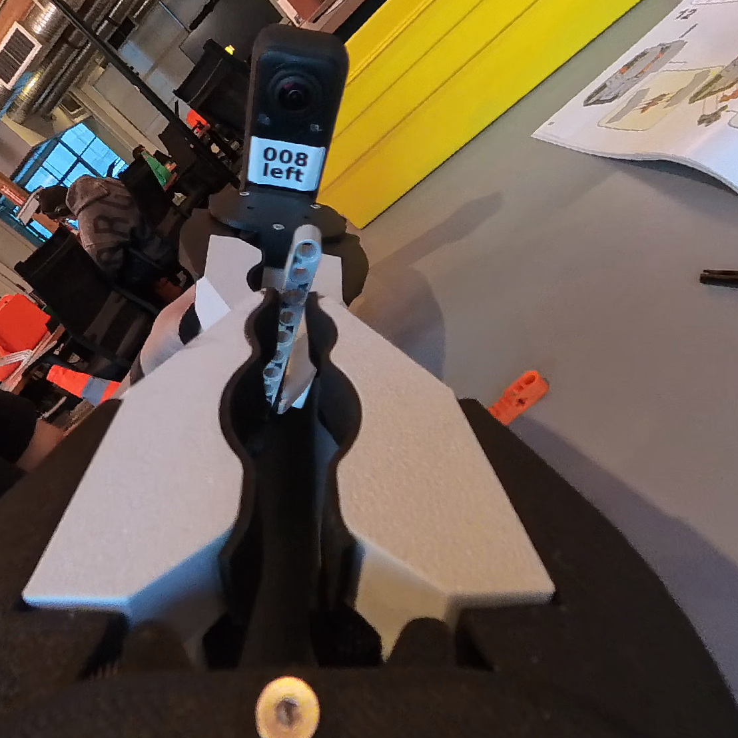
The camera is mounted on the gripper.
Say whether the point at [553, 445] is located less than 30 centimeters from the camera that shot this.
Yes
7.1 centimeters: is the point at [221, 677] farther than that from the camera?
No
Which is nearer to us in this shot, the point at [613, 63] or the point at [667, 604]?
The point at [667, 604]
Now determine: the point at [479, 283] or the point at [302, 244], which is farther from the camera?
The point at [479, 283]
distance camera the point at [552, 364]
23.0 centimeters
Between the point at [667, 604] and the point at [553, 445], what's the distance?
13.9 centimeters
